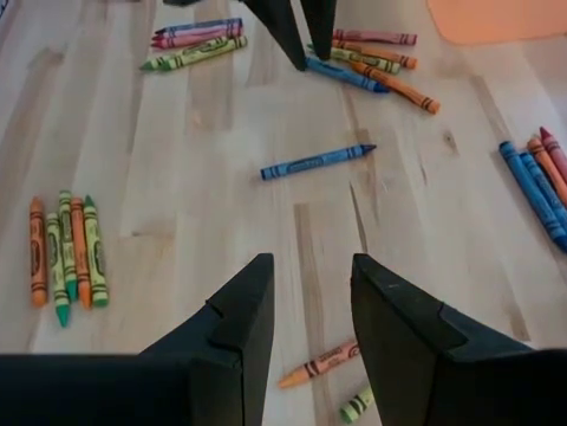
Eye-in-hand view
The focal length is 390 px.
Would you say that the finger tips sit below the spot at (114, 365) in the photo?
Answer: No
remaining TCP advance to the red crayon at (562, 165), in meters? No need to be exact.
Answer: ~0.17 meters
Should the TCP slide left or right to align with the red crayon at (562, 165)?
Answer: Right
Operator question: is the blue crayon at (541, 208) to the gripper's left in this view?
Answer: No
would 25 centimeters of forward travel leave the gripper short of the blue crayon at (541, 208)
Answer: No
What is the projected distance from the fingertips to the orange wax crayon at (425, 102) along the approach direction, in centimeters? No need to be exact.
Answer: ~23 centimeters
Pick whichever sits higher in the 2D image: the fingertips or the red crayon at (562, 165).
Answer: The red crayon at (562, 165)
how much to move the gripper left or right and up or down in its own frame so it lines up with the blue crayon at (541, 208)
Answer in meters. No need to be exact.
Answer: 0.16 meters to the right, then 0.03 meters down
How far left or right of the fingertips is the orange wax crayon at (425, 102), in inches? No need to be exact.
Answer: 4 inches to the right
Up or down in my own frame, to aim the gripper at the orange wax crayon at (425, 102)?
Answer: Up
